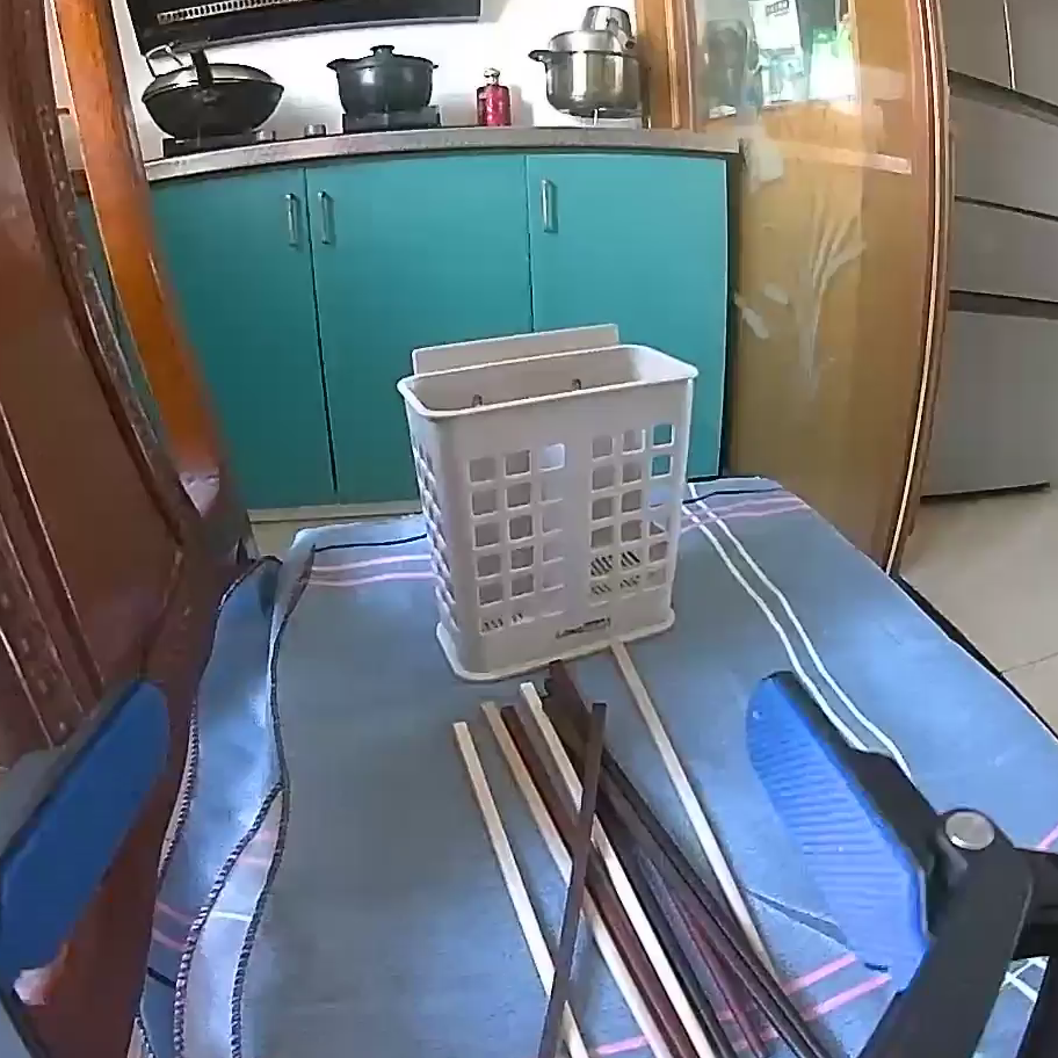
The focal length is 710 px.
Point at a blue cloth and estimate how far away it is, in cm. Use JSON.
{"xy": [345, 971], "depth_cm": 20.8}
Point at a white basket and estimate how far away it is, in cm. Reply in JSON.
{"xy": [551, 442], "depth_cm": 33.5}
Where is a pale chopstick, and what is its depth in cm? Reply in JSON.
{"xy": [461, 730], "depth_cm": 33.7}
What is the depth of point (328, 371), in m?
1.395
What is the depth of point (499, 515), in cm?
34.3
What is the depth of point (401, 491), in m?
1.508
